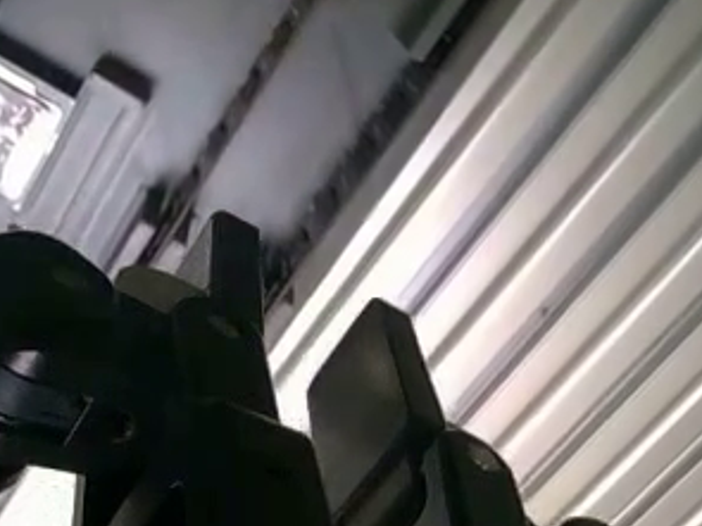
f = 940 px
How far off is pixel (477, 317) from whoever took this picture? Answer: Roughly 31 cm.
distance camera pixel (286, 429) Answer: Roughly 10 cm.
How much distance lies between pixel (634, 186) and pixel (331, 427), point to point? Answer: Roughly 18 cm.
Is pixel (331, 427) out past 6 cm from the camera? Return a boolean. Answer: True
